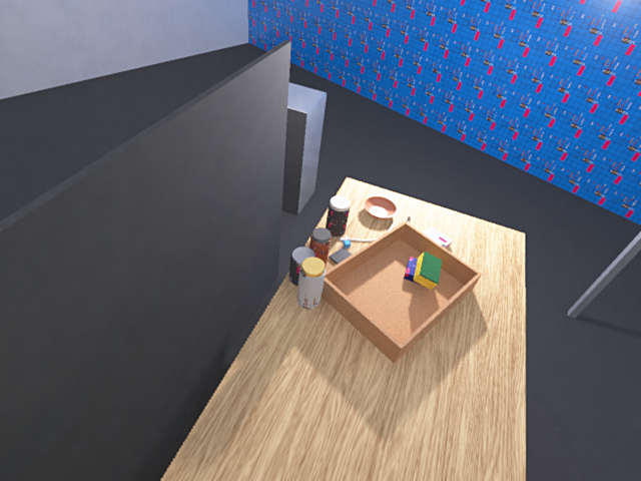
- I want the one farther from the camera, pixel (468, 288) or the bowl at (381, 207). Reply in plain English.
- Of pixel (468, 288) and the bowl at (381, 207), the one with the larger depth is the bowl at (381, 207).
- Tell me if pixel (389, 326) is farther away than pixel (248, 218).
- No
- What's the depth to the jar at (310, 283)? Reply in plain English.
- Relative to the camera, the jar at (310, 283) sits at a depth of 104.4 cm.
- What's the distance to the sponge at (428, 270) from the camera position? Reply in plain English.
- The range from the camera to the sponge at (428, 270) is 118.4 cm.
